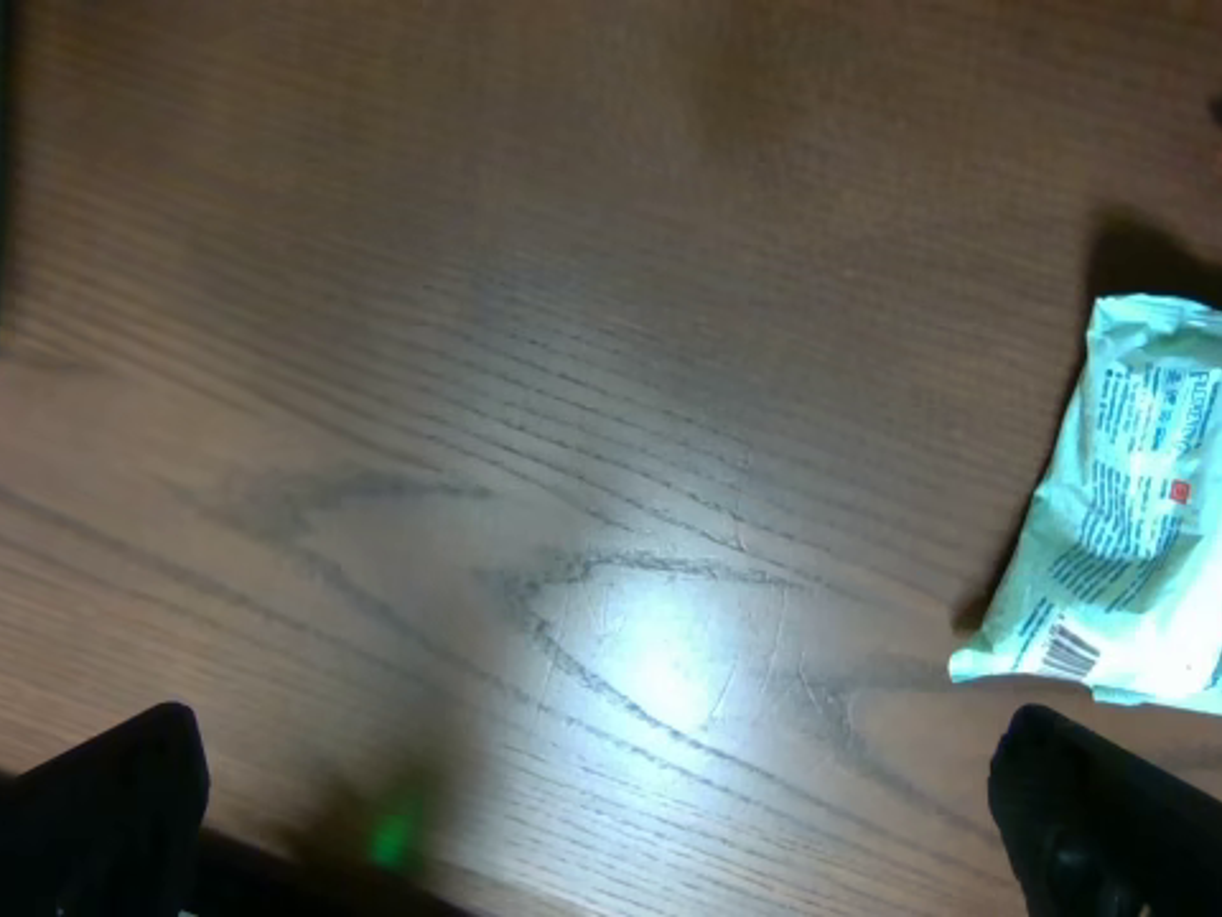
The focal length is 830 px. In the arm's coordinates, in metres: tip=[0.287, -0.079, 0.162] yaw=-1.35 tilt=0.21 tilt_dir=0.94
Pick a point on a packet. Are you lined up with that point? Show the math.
Packet: pixel (1215, 408)
Spot straight below the gripper: (668, 407)
Gap right in the picture ~ 0.133 m
Gap up in the picture ~ 0.016 m
Picture right, in the arm's axes = (cos(yaw), sin(yaw)) = (cos(-1.35), sin(-1.35)) = (0.219, -0.976)
Picture up, in the arm's axes = (-sin(yaw), cos(yaw)) = (0.976, 0.219)
Move = gap right * picture right + gap up * picture up = 0.133 * (0.219, -0.976) + 0.016 * (0.976, 0.219) = (0.045, -0.126) m
New position = tip + move = (0.287, -0.079) + (0.045, -0.126) = (0.332, -0.205) m
Distance to move = sqrt(0.045**2 + (-0.126)**2) = 0.134 m
Lined up (within 0.02 m)? 0.134 >= 0.02, so no
